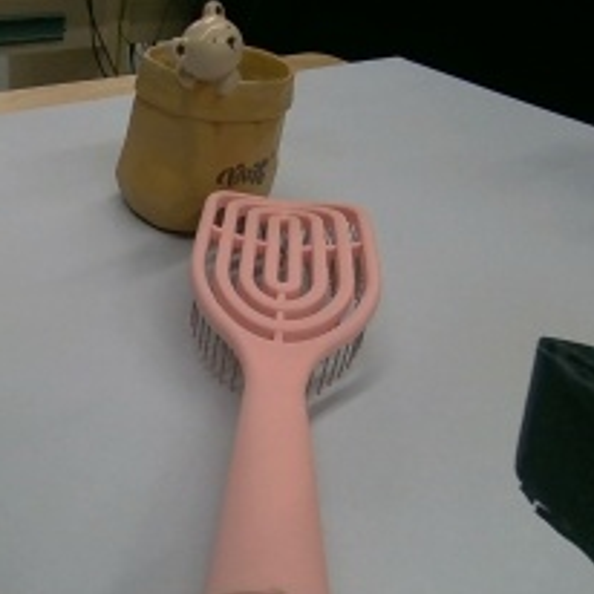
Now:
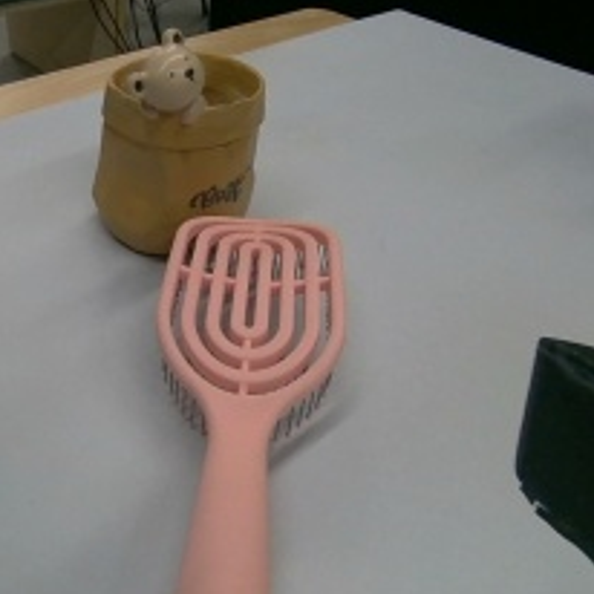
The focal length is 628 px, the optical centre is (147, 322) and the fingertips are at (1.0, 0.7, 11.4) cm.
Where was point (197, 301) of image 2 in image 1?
[230, 258]
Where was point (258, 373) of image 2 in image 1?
[293, 322]
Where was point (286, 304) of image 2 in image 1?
[319, 265]
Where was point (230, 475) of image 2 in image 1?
[271, 415]
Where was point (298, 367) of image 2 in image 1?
[332, 320]
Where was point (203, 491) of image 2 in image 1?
[242, 432]
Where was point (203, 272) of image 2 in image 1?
[234, 234]
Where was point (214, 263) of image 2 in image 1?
[245, 228]
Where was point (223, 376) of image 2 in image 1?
[259, 323]
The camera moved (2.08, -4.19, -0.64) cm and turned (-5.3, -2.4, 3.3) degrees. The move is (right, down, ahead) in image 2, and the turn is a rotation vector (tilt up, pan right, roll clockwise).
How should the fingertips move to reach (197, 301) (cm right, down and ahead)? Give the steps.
Same point in image 1: (230, 258)
Lens distortion: small
With the camera's turn undone = (230, 258) rotated by (5.3, 2.4, -3.3) degrees = (253, 192)
Disparity in y = 192 - 301 = -109 px
Pixels from centre = 192 - 322 = -130 px
Depth = (focal length * move down - pixels from centre * move ahead) / disparity = (628 * (-4.19) - (-130) * (-0.64)) / (-109) = (-2631.32 - 83.2) / (-109) = -2714.52 / (-109) = 24.9 cm
Right of the camera = (x - centre x) * depth / focal length = (197 - 147) * 24.9 / 628 = 2.0 cm
Down from the camera = (y - centre y) * depth / focal length = (301 - 322) * 24.9 / 628 = -0.8 cm
Offset = (right, down, depth) - fingertips = (2.0, -0.8, 24.9) - (1.0, 0.7, 11.4) = (1.0, -1.5, 13.5) cm
Between the fingers? no
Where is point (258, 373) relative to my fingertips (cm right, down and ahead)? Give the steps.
Same point in image 1: (293, 322)
Lens distortion: small
With the camera's turn undone = (293, 322) rotated by (5.3, 2.4, -3.3) degrees = (320, 254)
Disparity in y = 254 - 373 = -119 px
Pixels from centre = 254 - 322 = -68 px
Depth = (focal length * move down - pixels from centre * move ahead) / disparity = (628 * (-4.19) - (-68) * (-0.64)) / (-119) = (-2631.32 - 43.52) / (-119) = -2674.84 / (-119) = 22.5 cm
Right of the camera = (x - centre x) * depth / focal length = (258 - 147) * 22.5 / 628 = 4.0 cm
Down from the camera = (y - centre y) * depth / focal length = (373 - 322) * 22.5 / 628 = 1.8 cm
Offset = (right, down, depth) - fingertips = (4.0, 1.8, 22.5) - (1.0, 0.7, 11.4) = (3.0, 1.1, 11.1) cm
Between the fingers? no
